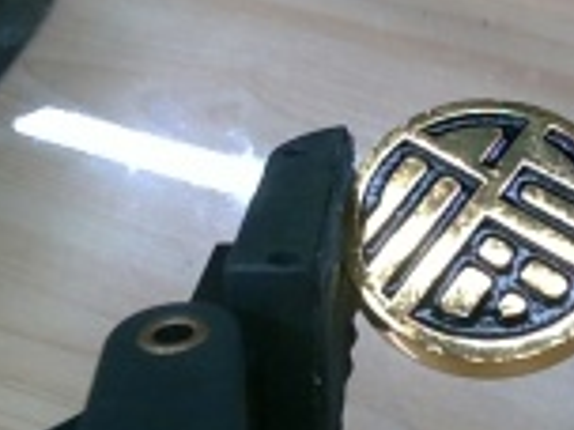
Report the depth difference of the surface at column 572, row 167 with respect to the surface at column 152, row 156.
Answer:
-13.9 cm
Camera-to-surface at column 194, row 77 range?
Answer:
23.4 cm
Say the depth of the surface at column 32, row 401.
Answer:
19.9 cm
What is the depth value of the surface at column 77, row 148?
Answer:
22.9 cm
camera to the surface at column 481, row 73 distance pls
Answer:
21.9 cm
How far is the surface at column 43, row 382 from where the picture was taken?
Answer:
20.0 cm
